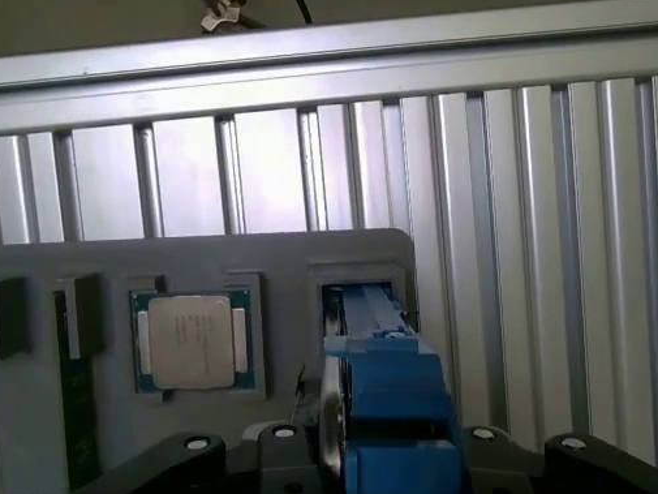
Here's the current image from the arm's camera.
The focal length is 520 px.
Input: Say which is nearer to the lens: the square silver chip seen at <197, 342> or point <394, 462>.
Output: point <394, 462>
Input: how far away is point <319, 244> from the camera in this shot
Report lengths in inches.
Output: 9.4 in
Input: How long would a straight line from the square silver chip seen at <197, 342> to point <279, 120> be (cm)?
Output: 10.9 cm
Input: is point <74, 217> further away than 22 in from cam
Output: no
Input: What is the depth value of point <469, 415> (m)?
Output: 0.249 m
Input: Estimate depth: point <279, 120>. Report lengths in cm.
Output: 24.4 cm
